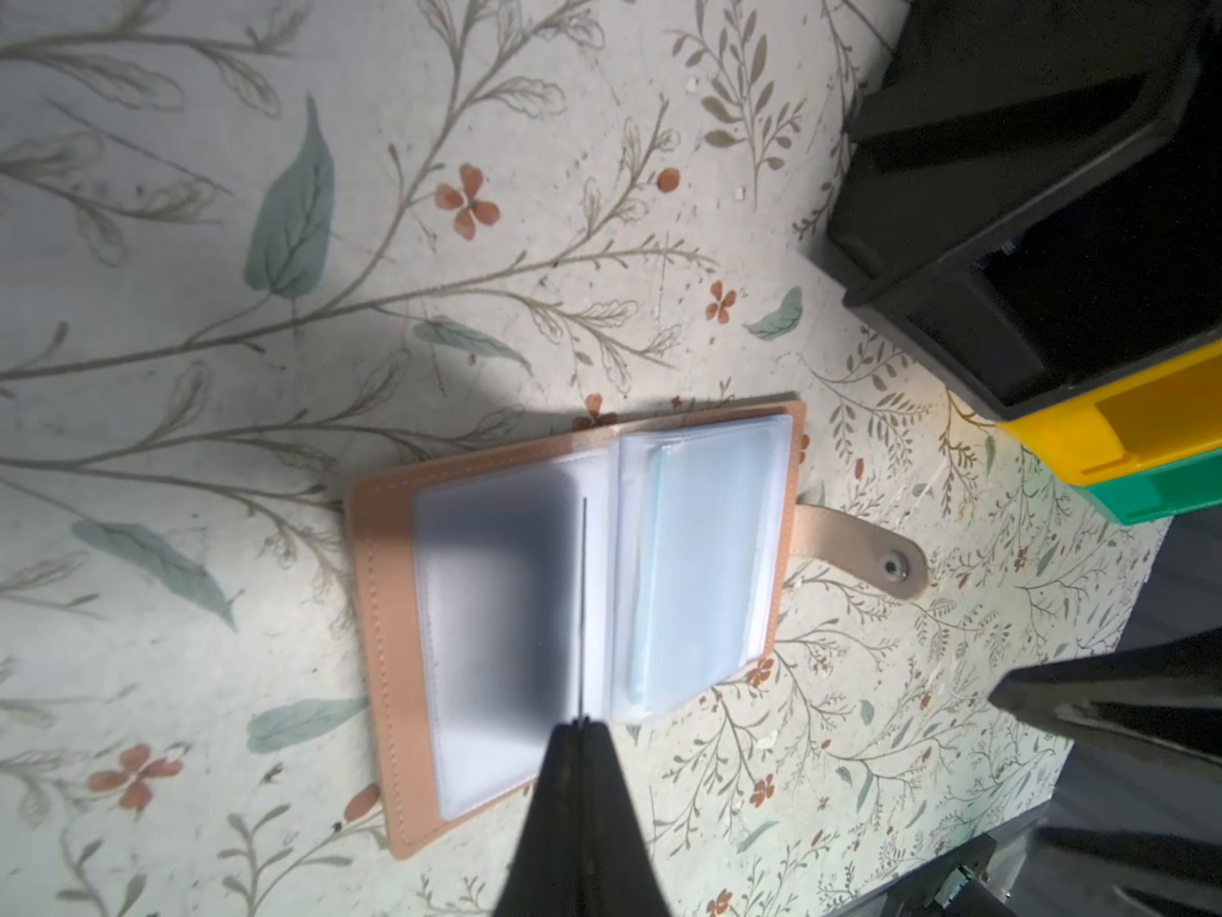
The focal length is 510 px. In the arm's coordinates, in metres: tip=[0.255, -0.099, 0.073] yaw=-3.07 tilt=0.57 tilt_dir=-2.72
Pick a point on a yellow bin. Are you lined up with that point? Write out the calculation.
Yellow bin: at (1133, 428)
Spot straight below the gripper: (479, 614)
Error right in the image: about 0.339 m
Error up in the image: about 0.015 m
Image right, in the arm's axes = (cos(yaw), sin(yaw)) = (cos(-3.07), sin(-3.07)) = (-0.997, -0.072)
Image up, in the arm's axes = (-sin(yaw), cos(yaw)) = (0.072, -0.997)
Move = error right * image right + error up * image up = 0.339 * (-0.997, -0.072) + 0.015 * (0.072, -0.997) = (-0.337, -0.039) m
New position = tip + move = (0.255, -0.099) + (-0.337, -0.039) = (-0.082, -0.138) m
Length of the move = sqrt((-0.337)^2 + (-0.039)^2) = 0.339 m
Lined up (within 0.02 m)? 0.339 >= 0.02, so no
